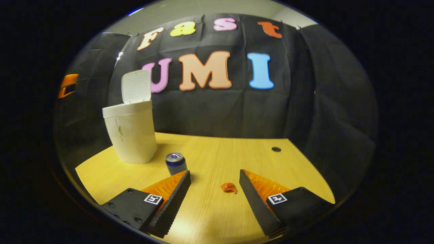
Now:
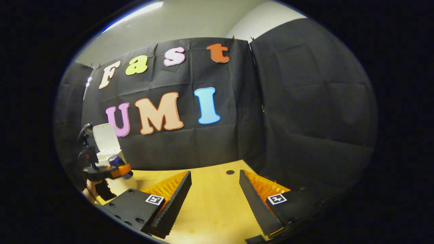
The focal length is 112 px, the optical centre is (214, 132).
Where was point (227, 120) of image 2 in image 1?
[280, 90]
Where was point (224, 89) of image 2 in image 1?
[279, 60]
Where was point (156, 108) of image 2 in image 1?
[203, 64]
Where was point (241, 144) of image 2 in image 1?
[290, 120]
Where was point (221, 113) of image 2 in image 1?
[275, 80]
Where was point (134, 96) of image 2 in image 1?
[178, 53]
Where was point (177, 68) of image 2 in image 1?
[229, 33]
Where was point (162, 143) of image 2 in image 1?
[202, 103]
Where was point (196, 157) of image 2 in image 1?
[238, 124]
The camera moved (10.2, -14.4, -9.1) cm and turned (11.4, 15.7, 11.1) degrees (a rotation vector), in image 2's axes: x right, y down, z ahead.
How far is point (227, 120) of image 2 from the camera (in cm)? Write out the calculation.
Match in image 1: (280, 90)
Lens distortion: too large to triangulate
Depth by eye ≈ 86.8 cm
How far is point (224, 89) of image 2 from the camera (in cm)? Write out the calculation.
Match in image 1: (279, 60)
Lens distortion: too large to triangulate
Depth by eye ≈ 85.3 cm
